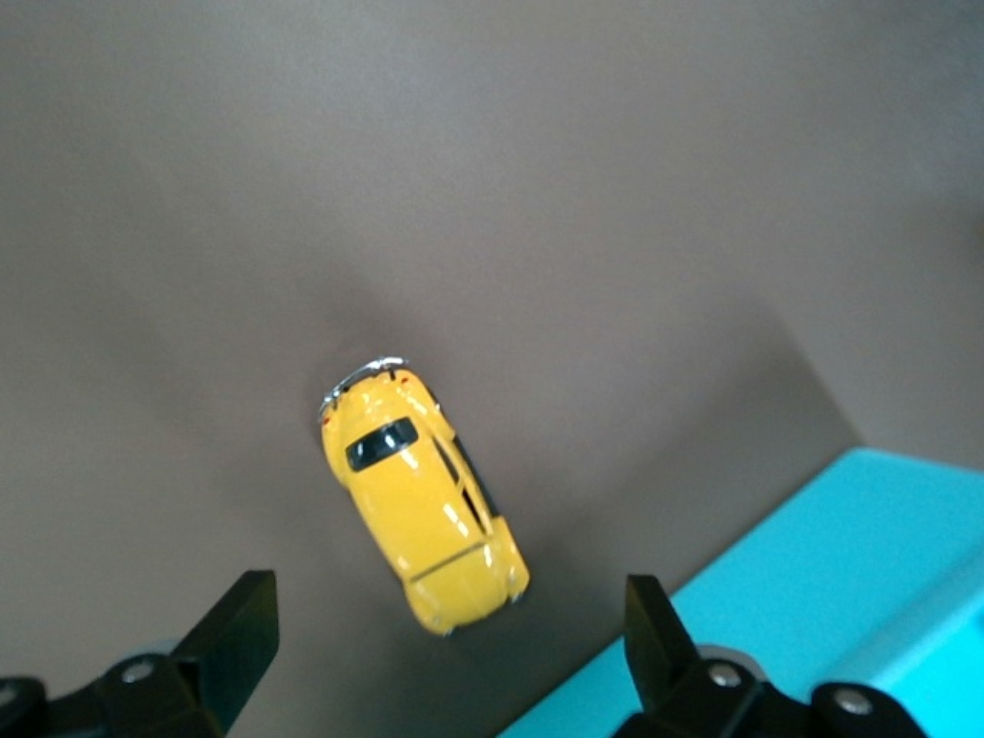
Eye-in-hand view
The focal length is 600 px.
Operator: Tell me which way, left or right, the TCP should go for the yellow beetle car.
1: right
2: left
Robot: 2
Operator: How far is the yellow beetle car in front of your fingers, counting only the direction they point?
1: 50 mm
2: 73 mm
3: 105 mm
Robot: 1
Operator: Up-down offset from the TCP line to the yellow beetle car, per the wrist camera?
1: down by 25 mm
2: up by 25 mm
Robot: 2
